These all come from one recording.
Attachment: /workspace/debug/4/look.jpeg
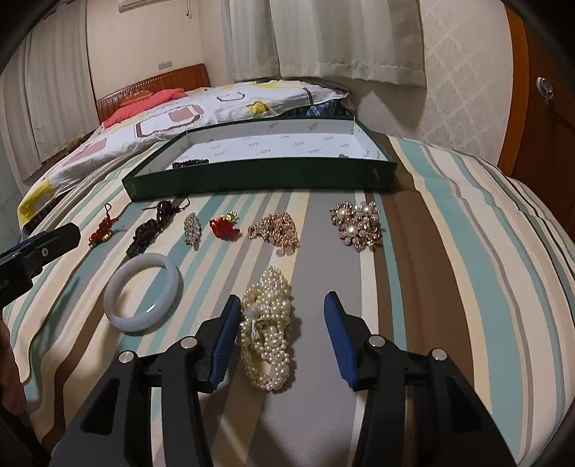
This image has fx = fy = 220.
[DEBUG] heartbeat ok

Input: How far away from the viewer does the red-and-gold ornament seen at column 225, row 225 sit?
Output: It's roughly 17.3 cm from the lens.
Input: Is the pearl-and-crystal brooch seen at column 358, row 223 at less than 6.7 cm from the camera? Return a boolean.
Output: false
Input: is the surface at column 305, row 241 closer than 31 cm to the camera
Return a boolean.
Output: true
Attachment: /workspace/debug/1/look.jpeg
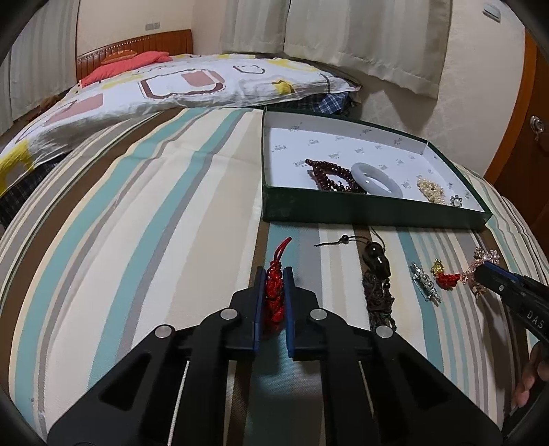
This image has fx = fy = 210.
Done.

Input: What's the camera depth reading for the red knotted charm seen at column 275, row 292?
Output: Estimated at 11.0 cm.
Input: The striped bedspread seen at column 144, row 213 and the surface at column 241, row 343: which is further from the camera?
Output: The striped bedspread seen at column 144, row 213 is more distant.
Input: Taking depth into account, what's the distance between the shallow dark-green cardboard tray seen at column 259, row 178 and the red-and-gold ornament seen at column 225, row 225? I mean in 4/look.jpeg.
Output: It comes to 7.2 cm.
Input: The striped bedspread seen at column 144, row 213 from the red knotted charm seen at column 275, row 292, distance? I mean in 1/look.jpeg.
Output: Straight line: 13.7 cm.
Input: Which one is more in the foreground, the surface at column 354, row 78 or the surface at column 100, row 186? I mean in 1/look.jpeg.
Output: That would be the surface at column 100, row 186.
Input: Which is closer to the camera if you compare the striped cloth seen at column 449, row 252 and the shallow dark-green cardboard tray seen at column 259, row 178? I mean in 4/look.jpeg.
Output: The striped cloth is closer.
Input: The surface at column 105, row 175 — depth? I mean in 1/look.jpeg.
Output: I'd say 19.9 cm.
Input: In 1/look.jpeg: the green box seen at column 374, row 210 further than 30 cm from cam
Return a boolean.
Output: false
